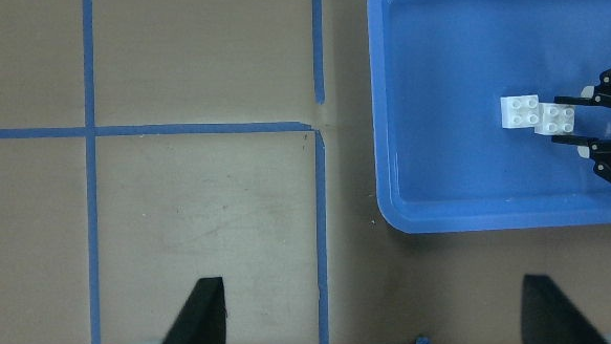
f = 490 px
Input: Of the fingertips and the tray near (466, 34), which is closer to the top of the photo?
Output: The tray near (466, 34)
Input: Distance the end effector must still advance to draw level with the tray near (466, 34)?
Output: 36.3cm
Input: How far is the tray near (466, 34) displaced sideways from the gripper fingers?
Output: Right 12.0cm
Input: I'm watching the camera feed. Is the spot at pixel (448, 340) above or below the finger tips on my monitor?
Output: Below
